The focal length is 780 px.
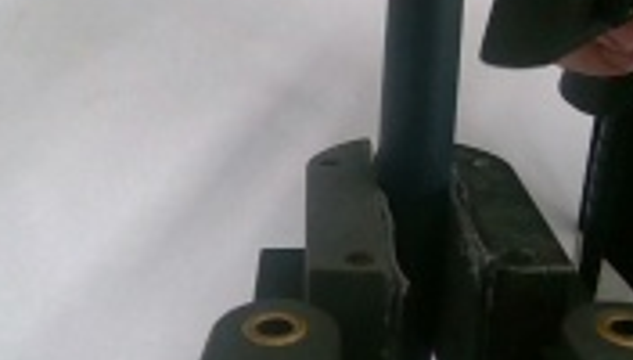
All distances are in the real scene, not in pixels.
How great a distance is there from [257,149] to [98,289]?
8.6 cm

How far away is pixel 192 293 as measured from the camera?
0.22m

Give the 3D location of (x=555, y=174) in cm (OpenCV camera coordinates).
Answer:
(12.1, -0.3, 39.5)

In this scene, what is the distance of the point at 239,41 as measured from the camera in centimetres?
29.4

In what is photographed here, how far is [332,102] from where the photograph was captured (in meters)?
0.31

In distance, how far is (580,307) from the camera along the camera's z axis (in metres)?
0.08

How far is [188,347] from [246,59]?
12.1 cm

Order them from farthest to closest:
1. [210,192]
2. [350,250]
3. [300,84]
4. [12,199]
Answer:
[300,84] > [210,192] > [12,199] > [350,250]

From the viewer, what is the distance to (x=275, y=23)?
0.32m

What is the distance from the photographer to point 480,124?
0.37 m

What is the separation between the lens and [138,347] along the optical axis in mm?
202

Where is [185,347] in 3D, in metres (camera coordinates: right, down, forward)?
(-0.036, 0.046, 0.212)

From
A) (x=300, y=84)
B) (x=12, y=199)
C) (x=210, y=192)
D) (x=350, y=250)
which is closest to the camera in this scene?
(x=350, y=250)

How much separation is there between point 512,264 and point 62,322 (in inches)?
5.71

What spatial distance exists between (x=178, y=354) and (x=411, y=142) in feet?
0.44

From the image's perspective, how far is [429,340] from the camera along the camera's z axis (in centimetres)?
9.8

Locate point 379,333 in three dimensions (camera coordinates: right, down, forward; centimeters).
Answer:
(0.6, 1.5, 7.7)

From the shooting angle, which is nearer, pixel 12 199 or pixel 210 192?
pixel 12 199

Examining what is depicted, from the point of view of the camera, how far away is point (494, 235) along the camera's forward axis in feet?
0.27

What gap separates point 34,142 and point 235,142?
0.07m

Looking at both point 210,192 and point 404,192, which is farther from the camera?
point 210,192
